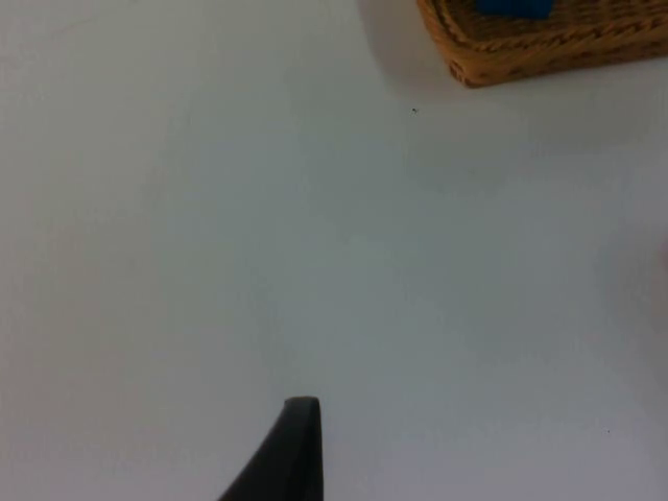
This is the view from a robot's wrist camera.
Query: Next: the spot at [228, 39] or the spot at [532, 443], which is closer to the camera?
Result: the spot at [532, 443]
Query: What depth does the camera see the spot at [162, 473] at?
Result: ~355 mm
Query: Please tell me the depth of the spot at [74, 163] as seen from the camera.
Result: ~418 mm
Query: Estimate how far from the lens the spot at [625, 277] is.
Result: ~397 mm
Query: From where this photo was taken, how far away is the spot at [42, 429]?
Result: ~362 mm
